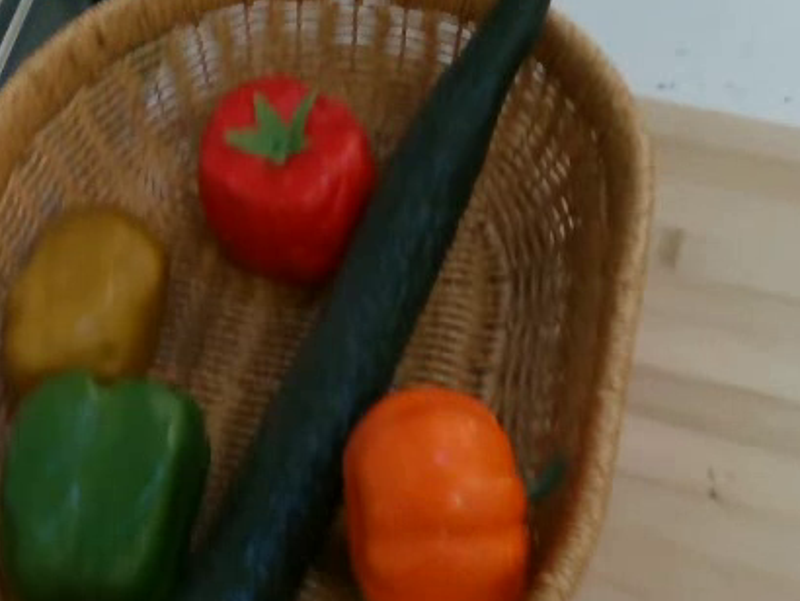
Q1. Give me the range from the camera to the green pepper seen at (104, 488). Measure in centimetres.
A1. ~40.1 centimetres

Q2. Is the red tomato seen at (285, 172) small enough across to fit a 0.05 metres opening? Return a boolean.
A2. false

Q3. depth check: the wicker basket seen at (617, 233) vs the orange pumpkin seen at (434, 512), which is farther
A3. the wicker basket

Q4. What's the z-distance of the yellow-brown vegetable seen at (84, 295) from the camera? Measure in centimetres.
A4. ~44.9 centimetres

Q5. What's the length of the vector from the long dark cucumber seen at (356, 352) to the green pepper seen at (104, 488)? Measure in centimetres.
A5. ~10.4 centimetres

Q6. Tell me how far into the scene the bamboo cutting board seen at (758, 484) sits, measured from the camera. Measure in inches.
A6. ~17.5 inches

